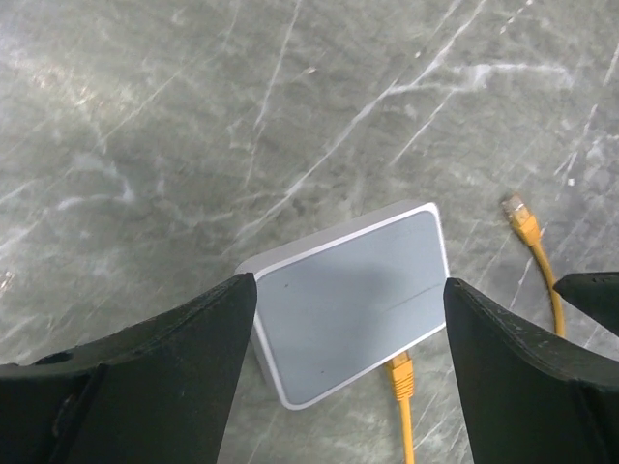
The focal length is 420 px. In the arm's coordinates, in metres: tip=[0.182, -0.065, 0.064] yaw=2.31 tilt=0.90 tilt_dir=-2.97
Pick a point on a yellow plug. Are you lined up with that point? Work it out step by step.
Yellow plug: at (398, 364)
Spot straight below the gripper: (305, 264)
Offset right in the picture ≈ 0.056 m
Offset up in the picture ≈ -0.063 m
Picture right, in the arm's axes = (cos(yaw), sin(yaw)) = (cos(2.31), sin(2.31)) = (-0.674, 0.739)
Picture up, in the arm's axes = (-sin(yaw), cos(yaw)) = (-0.739, -0.674)
Move = offset right × picture right + offset up × picture up = 0.056 × (-0.674, 0.739) + (-0.063) × (-0.739, -0.674) = (0.009, 0.084) m
New position = tip + move = (0.182, -0.065) + (0.009, 0.084) = (0.191, 0.019) m
Length of the move = √(0.009² + 0.084²) = 0.084 m
Lined up (within 0.02 m)? 0.084 ≥ 0.02, so no
